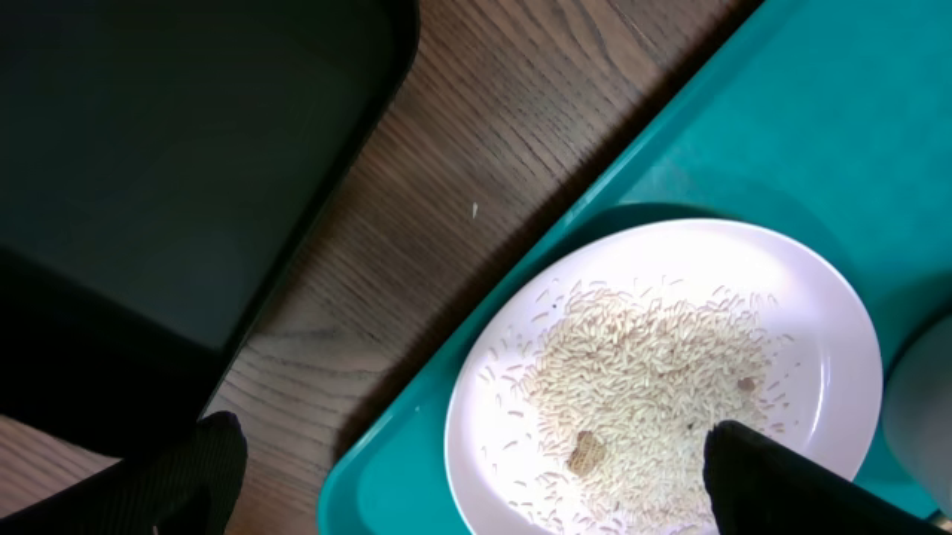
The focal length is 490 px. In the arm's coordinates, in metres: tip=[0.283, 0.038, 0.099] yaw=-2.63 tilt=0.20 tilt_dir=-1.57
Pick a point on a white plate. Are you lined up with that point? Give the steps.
White plate: pixel (708, 253)
Where the gripper would land: (449, 277)
Gap right in the image ~ 0.104 m
Gap up in the image ~ 0.012 m
Image right, in the arm's axes = (cos(yaw), sin(yaw)) = (cos(-2.63), sin(-2.63)) = (-0.872, -0.490)
Image up, in the arm's axes = (-sin(yaw), cos(yaw)) = (0.490, -0.872)
Move = gap right * image right + gap up * image up = 0.104 * (-0.872, -0.490) + 0.012 * (0.490, -0.872) = (-0.085, -0.061) m
Goal = tip + move = (0.283, 0.038) + (-0.085, -0.061) = (0.198, -0.023) m
Length of the move = sqrt((-0.085)**2 + (-0.061)**2) = 0.105 m
Lined up (within 0.02 m)? 0.105 >= 0.02, so no
